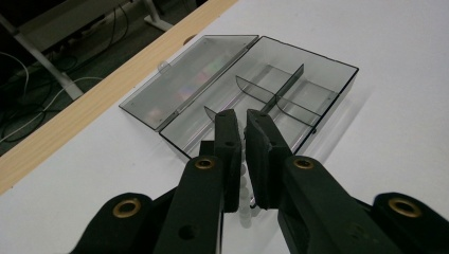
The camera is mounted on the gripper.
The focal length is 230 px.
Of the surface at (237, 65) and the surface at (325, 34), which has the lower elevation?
surface at (325, 34)
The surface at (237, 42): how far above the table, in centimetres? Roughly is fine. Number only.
2
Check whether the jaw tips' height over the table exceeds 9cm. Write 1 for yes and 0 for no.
1.
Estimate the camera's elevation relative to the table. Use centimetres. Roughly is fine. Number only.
23
